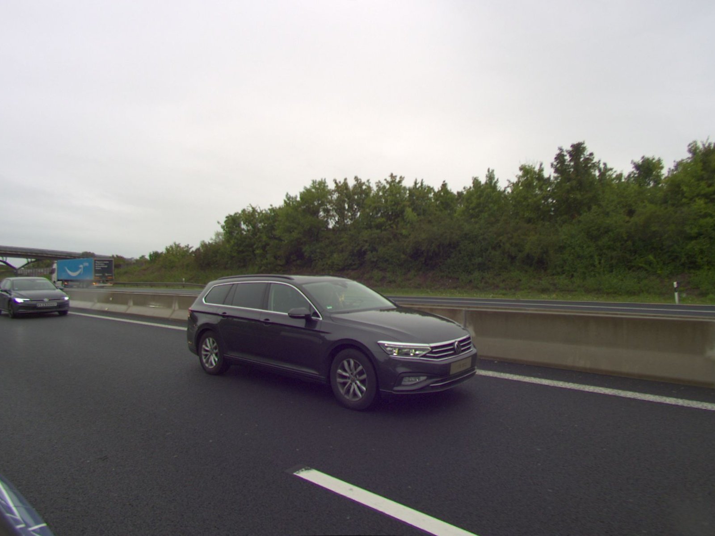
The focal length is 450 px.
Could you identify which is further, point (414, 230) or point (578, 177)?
point (414, 230)

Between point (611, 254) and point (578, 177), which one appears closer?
point (611, 254)

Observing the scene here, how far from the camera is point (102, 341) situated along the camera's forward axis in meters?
10.3

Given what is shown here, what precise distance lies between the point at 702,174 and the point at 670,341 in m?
28.1

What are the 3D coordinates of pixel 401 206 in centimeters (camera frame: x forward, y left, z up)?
(4242, -423, 572)

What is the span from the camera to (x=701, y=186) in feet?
88.1

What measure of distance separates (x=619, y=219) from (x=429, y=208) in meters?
17.2

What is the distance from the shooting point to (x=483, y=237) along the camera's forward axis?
33.8 meters

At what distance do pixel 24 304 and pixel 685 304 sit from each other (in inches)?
1113

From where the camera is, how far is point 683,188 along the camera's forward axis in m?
27.3

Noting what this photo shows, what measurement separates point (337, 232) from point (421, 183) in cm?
963

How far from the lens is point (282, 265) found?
4811 cm

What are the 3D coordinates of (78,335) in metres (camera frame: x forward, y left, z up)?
(11.14, 6.99, -1.65)

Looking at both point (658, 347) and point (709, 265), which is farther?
point (709, 265)

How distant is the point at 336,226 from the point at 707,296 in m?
32.5

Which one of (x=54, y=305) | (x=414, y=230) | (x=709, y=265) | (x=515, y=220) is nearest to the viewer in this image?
(x=54, y=305)

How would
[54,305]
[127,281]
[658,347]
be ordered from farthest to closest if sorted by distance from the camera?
[127,281]
[54,305]
[658,347]

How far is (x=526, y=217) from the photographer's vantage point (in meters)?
33.8

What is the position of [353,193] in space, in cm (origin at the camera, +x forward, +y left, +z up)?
(4383, 36, 715)

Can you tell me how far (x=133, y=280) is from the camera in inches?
2727

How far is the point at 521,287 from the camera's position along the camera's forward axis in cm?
2992

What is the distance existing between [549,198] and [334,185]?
20414mm

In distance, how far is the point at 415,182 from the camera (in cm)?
4251
